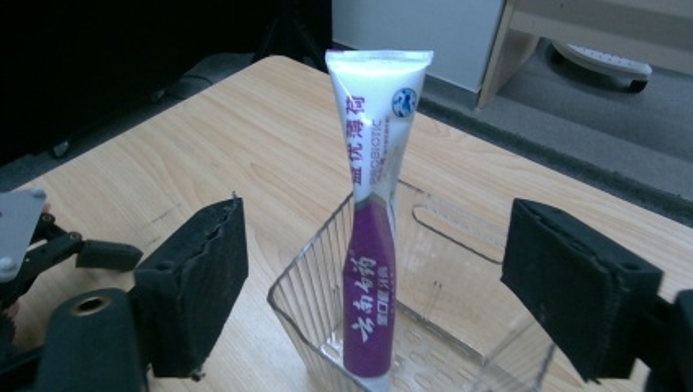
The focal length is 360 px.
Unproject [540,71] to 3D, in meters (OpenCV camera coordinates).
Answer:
(0.855, -0.549, 1.552)

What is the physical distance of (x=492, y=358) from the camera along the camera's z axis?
220 mm

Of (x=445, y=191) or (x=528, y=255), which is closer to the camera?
(x=528, y=255)

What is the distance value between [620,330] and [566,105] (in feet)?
5.252

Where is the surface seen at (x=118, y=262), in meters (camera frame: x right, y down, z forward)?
(-0.177, 0.052, 0.275)

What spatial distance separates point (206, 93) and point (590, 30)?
111.9 cm

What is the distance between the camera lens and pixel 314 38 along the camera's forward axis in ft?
4.706

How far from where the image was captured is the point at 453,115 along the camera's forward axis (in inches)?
54.22

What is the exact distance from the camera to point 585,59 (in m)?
1.427

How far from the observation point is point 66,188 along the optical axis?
1.156 ft

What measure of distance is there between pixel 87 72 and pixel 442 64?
1.290 meters

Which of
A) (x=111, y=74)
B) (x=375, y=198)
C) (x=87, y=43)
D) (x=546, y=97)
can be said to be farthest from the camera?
(x=546, y=97)

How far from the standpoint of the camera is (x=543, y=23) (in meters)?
1.098

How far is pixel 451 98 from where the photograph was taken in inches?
55.95

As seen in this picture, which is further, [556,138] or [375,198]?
[556,138]

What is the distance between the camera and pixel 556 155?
1213 mm

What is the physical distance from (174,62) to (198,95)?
118.6 centimetres
